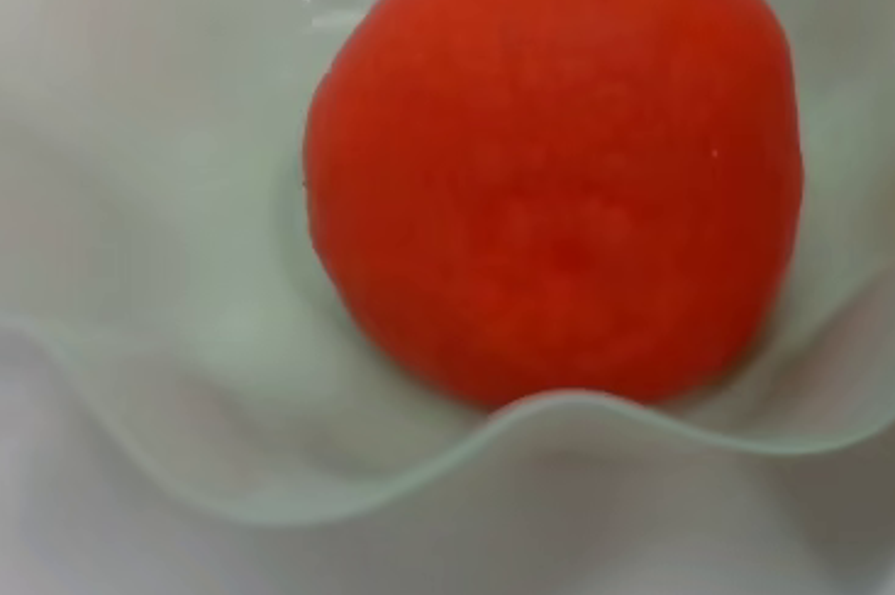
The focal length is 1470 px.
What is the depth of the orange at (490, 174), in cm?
23.9
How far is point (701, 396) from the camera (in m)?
0.253
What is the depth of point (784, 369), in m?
0.257
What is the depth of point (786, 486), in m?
0.248
